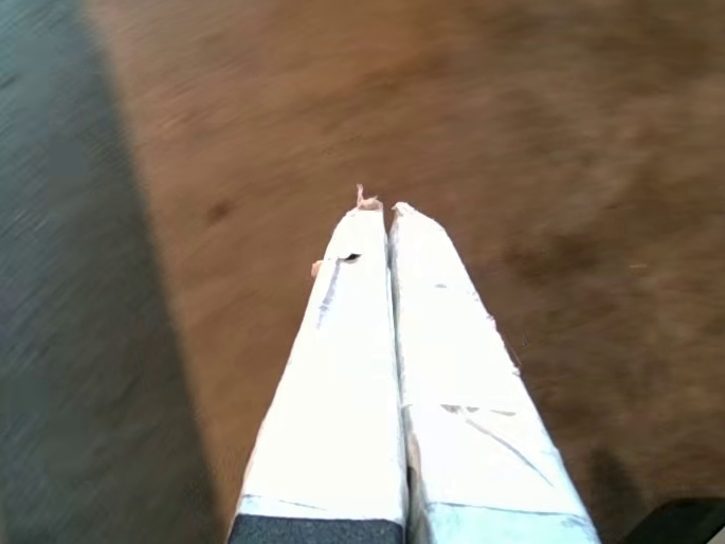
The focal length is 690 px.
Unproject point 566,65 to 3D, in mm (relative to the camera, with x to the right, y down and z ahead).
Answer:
(209, -212, 716)

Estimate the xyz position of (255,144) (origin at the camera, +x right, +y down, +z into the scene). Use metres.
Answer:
(-0.108, -0.127, 0.681)

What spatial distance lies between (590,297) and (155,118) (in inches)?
18.20

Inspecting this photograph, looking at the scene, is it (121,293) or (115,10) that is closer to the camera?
(121,293)

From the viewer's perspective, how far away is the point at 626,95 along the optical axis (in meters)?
0.711

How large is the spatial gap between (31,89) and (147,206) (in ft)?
0.593

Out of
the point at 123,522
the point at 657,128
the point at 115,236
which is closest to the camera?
the point at 123,522

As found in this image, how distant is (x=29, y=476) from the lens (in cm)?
60.2

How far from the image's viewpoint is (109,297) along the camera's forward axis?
2.101 feet

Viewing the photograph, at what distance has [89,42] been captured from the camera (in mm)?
697

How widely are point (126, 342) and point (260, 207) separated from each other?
18.1 cm

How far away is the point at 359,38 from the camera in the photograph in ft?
2.336

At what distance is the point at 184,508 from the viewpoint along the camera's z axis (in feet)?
1.984

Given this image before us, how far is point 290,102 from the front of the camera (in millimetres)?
693

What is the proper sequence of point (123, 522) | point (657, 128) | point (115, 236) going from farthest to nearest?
point (657, 128)
point (115, 236)
point (123, 522)

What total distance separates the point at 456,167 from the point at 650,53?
24.1cm

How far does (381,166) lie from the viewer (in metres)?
0.682

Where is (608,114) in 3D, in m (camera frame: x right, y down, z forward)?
(0.247, -0.158, 0.705)

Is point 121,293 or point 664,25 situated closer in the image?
point 121,293

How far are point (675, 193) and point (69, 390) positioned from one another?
2.009 ft

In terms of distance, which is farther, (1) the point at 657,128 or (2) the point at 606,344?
(1) the point at 657,128

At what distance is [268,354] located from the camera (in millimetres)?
637

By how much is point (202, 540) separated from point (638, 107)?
59.3cm
